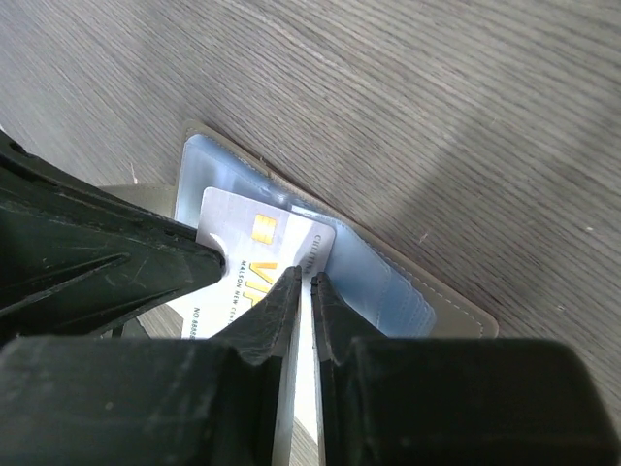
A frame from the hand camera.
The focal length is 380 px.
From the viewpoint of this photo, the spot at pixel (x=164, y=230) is 14.7 centimeters away.
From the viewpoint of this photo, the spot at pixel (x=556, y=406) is 3.1 centimeters away.
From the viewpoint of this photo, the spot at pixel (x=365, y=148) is 13.1 centimeters away.
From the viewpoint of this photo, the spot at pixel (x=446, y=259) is 12.2 centimeters away.
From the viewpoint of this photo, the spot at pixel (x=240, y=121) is 16.7 centimeters away.
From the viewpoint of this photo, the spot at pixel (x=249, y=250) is 15.6 centimeters away.
